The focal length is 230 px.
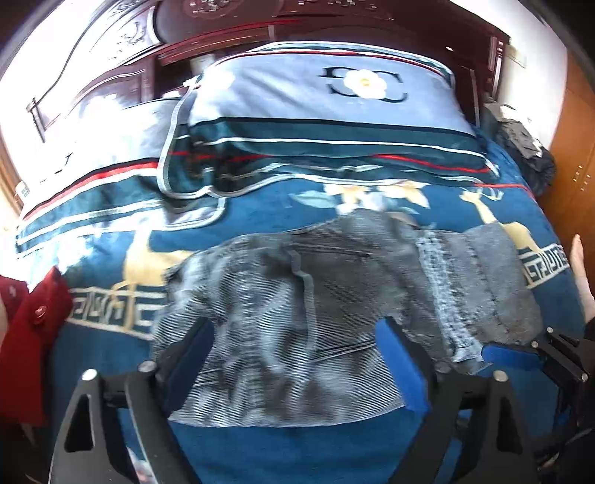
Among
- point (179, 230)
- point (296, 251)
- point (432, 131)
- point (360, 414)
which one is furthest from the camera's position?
point (432, 131)

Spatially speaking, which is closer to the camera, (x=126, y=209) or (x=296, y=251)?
(x=296, y=251)

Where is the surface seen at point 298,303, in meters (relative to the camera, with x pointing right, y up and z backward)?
(0.004, -0.037, -0.174)

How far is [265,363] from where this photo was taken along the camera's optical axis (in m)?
0.158

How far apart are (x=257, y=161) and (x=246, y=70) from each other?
0.217 meters

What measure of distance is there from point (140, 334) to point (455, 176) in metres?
0.552

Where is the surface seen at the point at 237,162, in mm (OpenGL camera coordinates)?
(-94, 158, -357)

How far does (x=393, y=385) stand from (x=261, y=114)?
0.420 m

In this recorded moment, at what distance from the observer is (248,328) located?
0.167m

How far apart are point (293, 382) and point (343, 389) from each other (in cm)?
3.8

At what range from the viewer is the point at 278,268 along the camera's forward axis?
19.5 cm

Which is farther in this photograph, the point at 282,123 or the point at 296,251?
the point at 282,123

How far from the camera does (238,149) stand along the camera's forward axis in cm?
34.7

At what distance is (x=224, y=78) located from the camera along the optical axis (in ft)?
1.106

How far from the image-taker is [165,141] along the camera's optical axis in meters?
0.301

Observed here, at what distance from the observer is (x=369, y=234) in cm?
26.1

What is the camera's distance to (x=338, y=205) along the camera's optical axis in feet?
1.038

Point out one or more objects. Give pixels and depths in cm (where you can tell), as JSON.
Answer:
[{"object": "blue blanket", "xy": [297, 447], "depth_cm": 14.0}, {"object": "grey pants", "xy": [334, 298], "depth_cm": 19.1}, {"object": "dark carved headboard", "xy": [148, 56]}]
